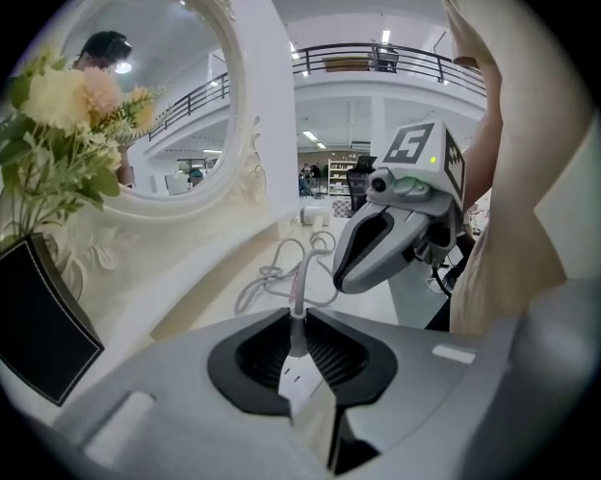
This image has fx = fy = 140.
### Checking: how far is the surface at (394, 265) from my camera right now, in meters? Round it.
0.12

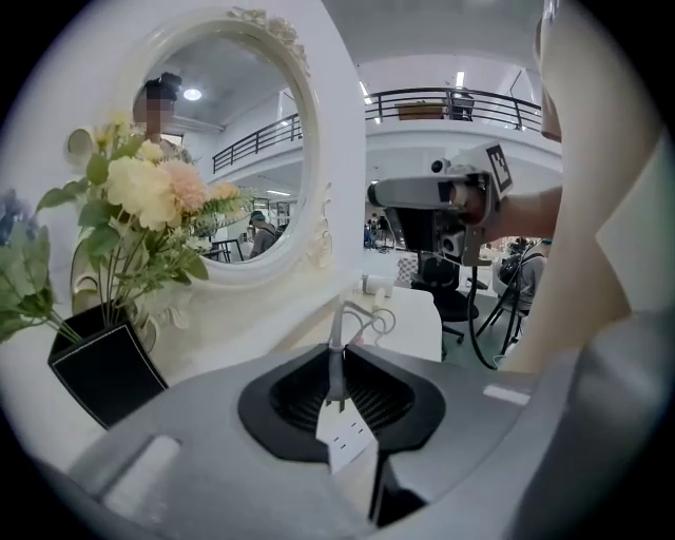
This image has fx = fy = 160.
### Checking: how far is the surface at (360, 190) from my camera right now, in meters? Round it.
0.92

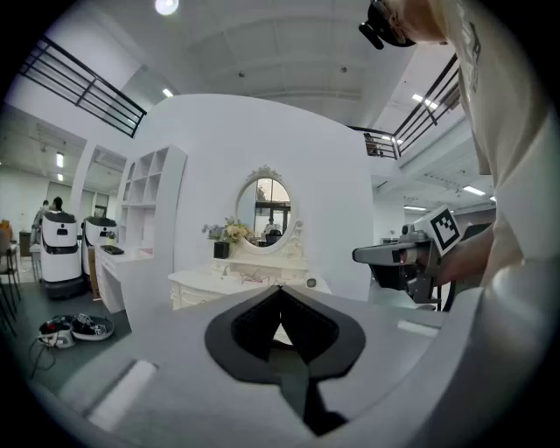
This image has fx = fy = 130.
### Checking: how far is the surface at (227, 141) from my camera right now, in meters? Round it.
1.23

